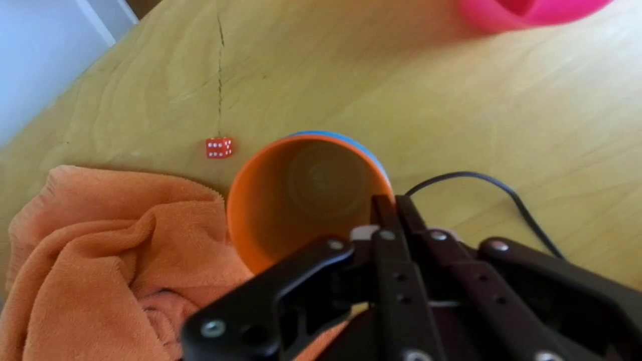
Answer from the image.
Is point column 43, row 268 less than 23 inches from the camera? yes
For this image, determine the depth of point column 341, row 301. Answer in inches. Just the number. 4.8
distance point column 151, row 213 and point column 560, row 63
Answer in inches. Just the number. 12.4
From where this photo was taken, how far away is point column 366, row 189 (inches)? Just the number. 9.7
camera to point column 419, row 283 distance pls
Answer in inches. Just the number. 3.7
